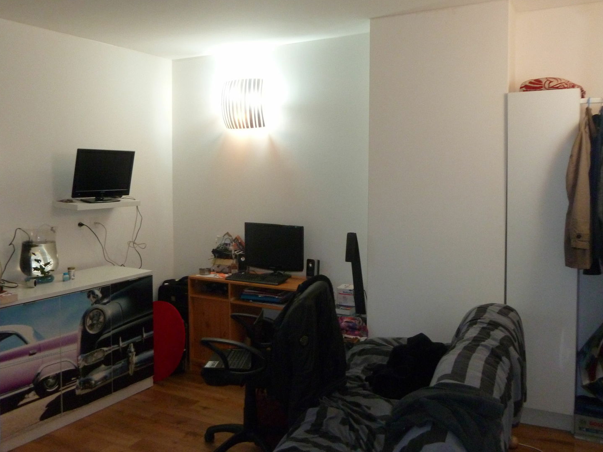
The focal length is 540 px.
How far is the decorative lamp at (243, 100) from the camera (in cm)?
423.9
